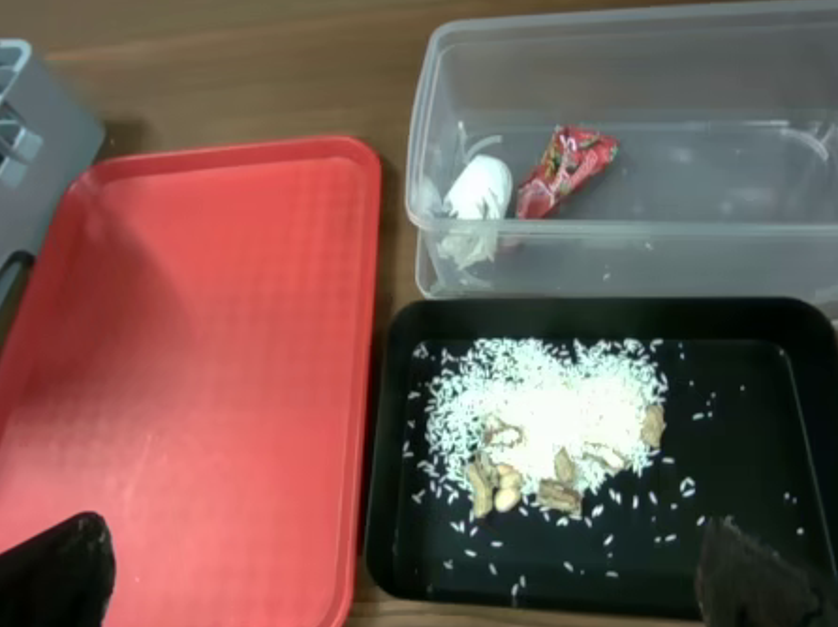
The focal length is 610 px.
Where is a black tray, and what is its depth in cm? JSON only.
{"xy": [771, 455], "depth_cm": 36.3}
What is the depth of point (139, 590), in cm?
38.6
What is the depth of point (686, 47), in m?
0.422
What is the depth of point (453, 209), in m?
0.454
